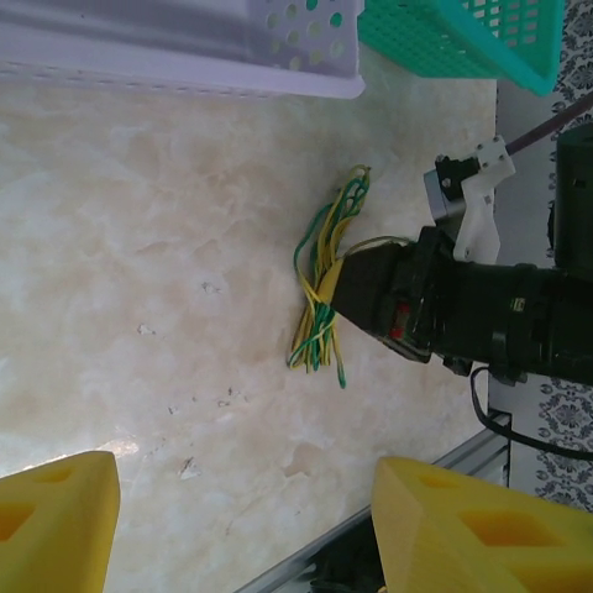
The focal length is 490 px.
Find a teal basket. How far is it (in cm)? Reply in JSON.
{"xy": [461, 24], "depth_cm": 28.6}
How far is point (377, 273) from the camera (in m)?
0.292
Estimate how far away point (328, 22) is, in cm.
26.9
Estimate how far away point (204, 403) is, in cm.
31.0
